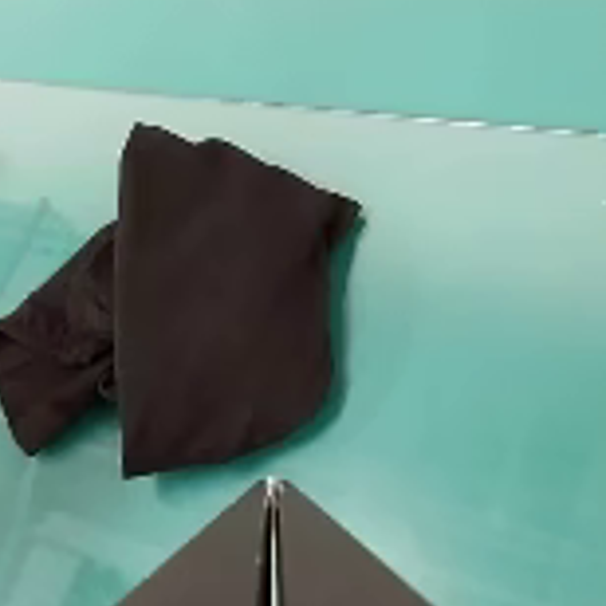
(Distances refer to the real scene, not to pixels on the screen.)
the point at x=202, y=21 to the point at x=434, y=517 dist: 0.48 m.
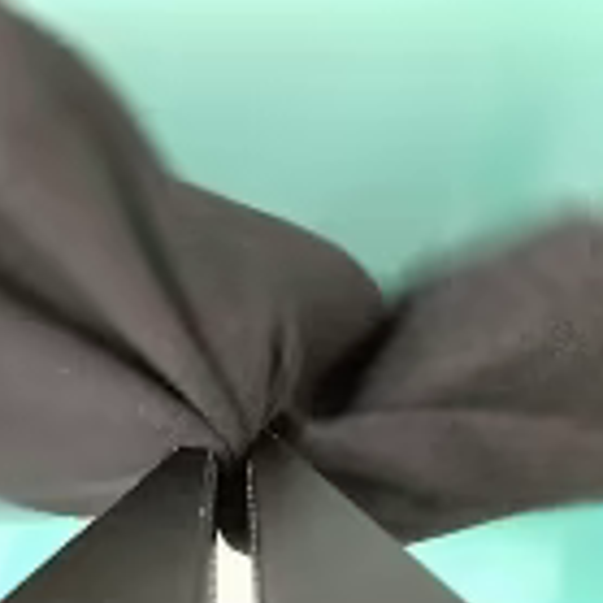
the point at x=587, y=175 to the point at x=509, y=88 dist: 0.06 m.
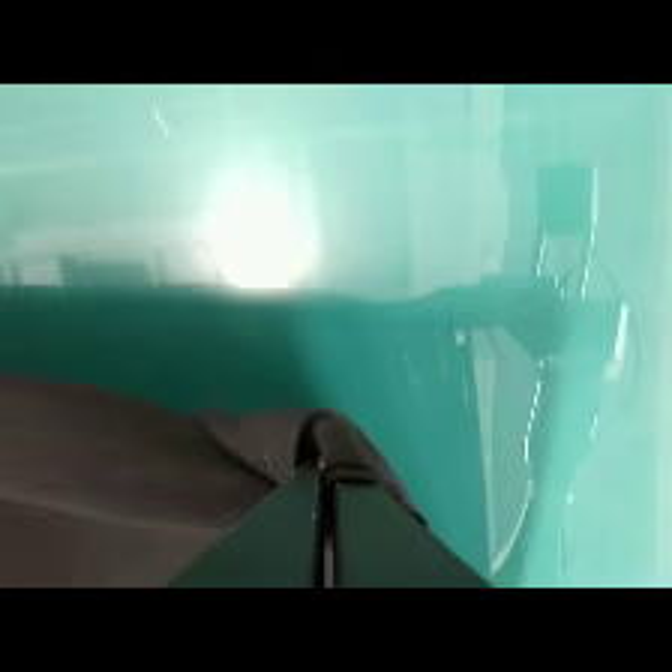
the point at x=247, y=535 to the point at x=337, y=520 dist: 0.02 m.
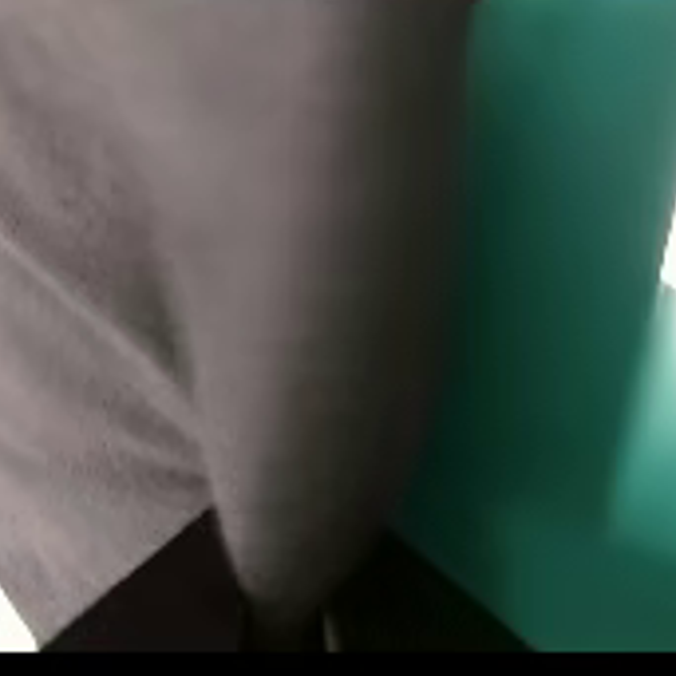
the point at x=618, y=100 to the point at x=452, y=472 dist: 0.05 m.
